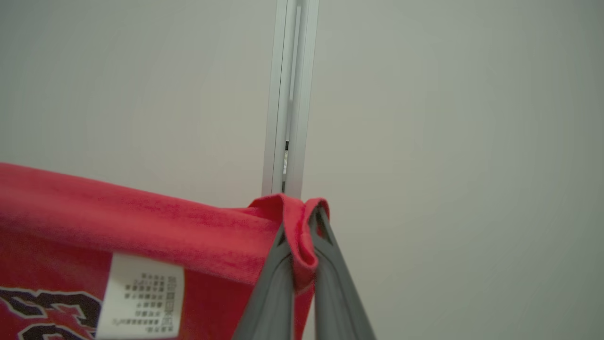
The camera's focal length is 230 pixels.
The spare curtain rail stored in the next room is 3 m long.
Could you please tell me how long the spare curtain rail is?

It is 3 m long.

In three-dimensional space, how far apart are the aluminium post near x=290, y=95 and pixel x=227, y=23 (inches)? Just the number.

6.6

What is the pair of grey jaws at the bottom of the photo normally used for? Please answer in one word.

Gripping

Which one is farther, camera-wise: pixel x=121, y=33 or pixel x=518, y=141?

pixel x=121, y=33

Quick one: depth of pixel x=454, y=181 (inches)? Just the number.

15.0

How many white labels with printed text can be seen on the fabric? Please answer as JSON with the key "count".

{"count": 1}

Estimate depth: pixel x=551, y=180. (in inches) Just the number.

14.1

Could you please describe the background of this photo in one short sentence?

The background is a plain, pale grey surface with a vertical metal strip running down it.

